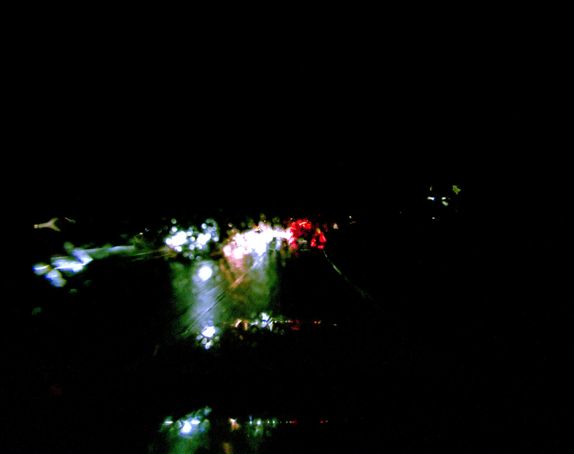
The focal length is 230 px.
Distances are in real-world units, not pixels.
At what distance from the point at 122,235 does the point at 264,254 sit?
219ft

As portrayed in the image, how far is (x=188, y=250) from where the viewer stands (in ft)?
46.2

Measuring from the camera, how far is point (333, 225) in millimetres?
42226

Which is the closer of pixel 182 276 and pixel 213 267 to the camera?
pixel 182 276

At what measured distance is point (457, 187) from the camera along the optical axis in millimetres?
11193

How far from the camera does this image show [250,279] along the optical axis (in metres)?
7.37

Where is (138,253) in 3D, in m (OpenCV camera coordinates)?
(-7.83, 1.40, 12.04)

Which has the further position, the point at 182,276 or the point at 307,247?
the point at 307,247

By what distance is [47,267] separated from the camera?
200 inches

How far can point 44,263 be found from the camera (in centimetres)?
504

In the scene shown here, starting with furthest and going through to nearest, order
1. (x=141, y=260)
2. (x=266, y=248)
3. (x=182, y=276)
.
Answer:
1. (x=266, y=248)
2. (x=141, y=260)
3. (x=182, y=276)

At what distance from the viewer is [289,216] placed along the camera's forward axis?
14.0 metres

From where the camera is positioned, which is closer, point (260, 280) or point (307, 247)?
point (260, 280)

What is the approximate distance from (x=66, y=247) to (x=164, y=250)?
927cm

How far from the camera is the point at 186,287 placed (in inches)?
246

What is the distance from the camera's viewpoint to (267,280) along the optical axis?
285 inches

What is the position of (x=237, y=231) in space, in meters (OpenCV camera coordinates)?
(-5.46, 0.50, 25.03)

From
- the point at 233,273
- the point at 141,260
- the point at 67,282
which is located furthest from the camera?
the point at 141,260

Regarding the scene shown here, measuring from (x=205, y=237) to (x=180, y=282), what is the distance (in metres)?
8.07

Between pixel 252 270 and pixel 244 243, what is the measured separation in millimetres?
16678

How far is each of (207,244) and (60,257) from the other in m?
8.98

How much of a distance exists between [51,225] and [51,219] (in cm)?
112

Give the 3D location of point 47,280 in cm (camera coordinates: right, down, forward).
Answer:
(-531, 117, 506)
